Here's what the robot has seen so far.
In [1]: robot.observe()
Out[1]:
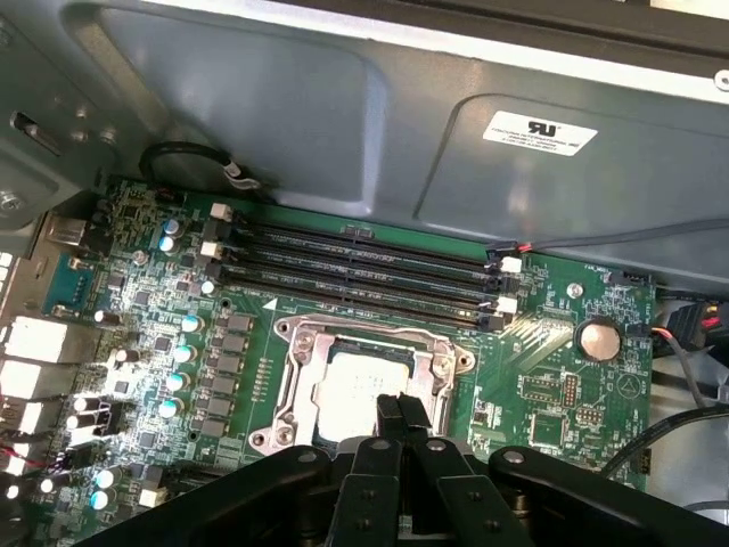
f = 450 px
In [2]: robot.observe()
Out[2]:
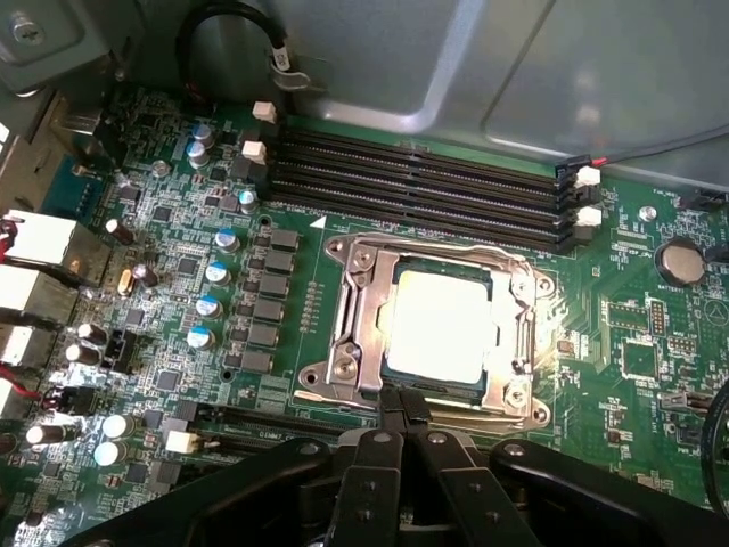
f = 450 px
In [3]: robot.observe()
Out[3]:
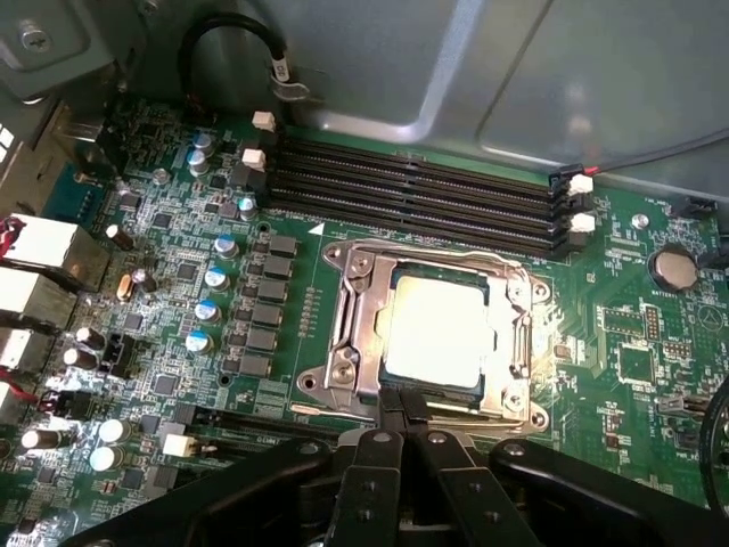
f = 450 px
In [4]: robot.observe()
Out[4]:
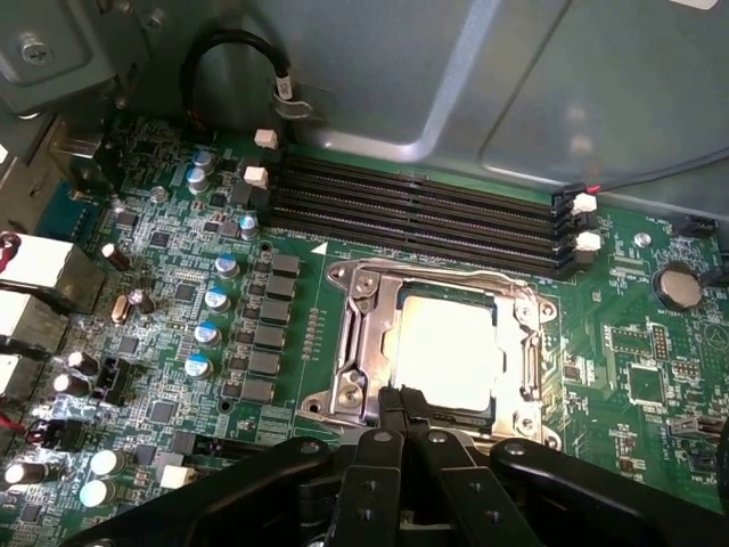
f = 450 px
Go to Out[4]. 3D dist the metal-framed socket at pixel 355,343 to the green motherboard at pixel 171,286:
3.0 inches
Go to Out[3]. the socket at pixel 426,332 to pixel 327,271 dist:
1.9 inches
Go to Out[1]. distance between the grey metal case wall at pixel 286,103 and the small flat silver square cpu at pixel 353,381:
5.1 inches
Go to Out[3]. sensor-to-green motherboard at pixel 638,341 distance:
7.8 inches
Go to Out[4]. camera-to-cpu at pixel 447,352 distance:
6.9 inches
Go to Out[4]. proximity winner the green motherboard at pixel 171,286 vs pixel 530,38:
pixel 530,38
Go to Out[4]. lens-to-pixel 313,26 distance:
6.4 inches
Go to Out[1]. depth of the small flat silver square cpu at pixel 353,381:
8.5 inches
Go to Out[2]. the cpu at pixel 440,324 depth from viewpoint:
7.1 inches
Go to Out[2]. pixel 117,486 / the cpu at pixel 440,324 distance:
5.2 inches
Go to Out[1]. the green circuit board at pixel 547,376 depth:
8.9 inches
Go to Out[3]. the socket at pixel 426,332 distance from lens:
7.1 inches
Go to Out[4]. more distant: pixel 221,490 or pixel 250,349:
pixel 250,349
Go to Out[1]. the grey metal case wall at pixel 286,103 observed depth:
6.0 inches
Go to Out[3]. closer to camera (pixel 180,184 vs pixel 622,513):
pixel 622,513
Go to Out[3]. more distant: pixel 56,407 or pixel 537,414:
pixel 537,414
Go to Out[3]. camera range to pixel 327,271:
7.6 inches
